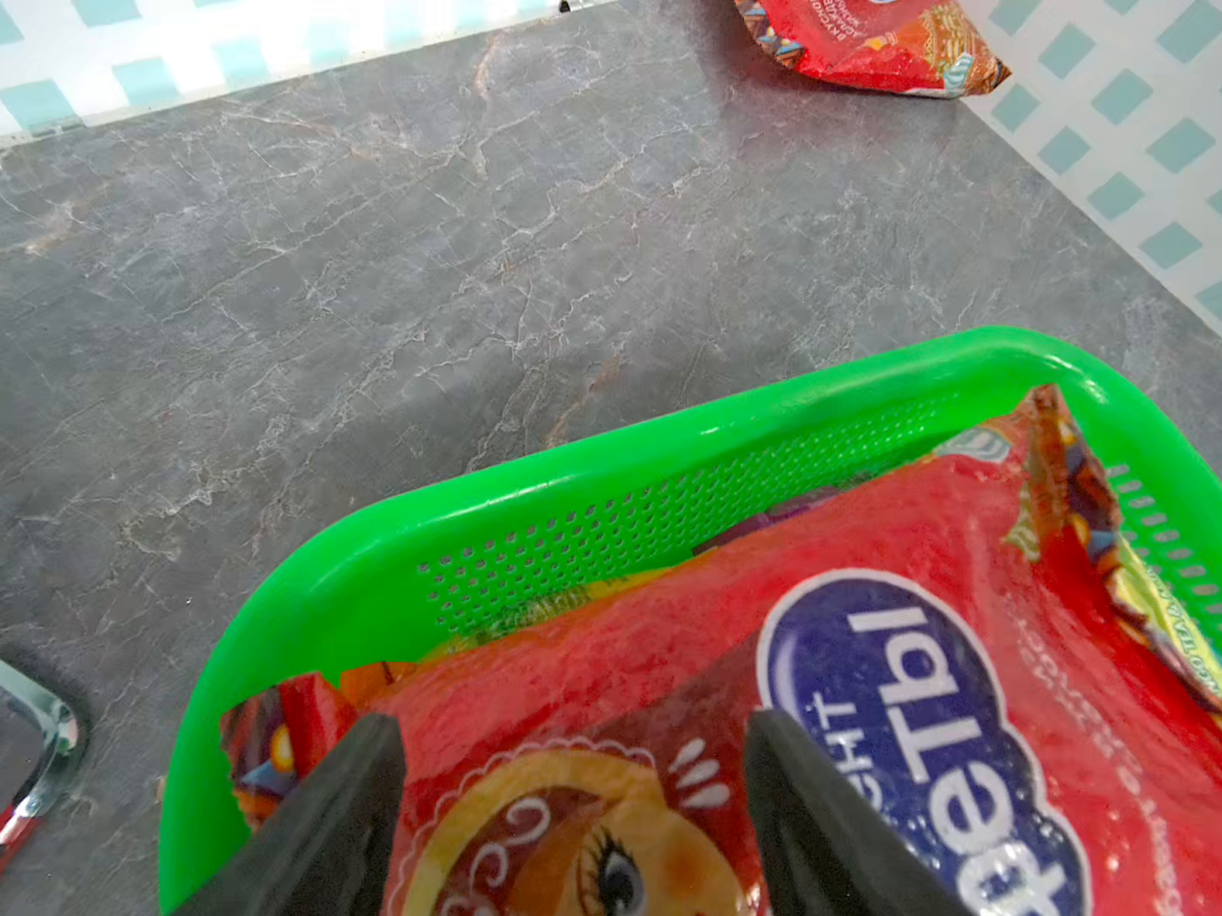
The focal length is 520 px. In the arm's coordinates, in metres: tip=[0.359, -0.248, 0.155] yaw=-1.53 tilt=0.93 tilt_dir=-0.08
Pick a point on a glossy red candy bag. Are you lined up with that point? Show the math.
Glossy red candy bag: at (917, 614)
Where the gripper would land if lowered vertically: (554, 743)
Offset right in the picture: about 0.085 m
Offset up in the picture: about 0.025 m
Picture right, in the arm's axes = (cos(yaw), sin(yaw)) = (cos(-1.53), sin(-1.53)) = (0.041, -0.999)
Picture up, in the arm's axes = (-sin(yaw), cos(yaw)) = (0.999, 0.041)
Move = offset right * picture right + offset up * picture up = 0.085 * (0.041, -0.999) + 0.025 * (0.999, 0.041) = (0.028, -0.084) m
Target = tip + move = (0.359, -0.248) + (0.028, -0.084) = (0.387, -0.332) m
Distance to move = sqrt(0.028^2 + (-0.084)^2) = 0.089 m
Lined up (within 0.02 m)? 0.089 >= 0.02, so no
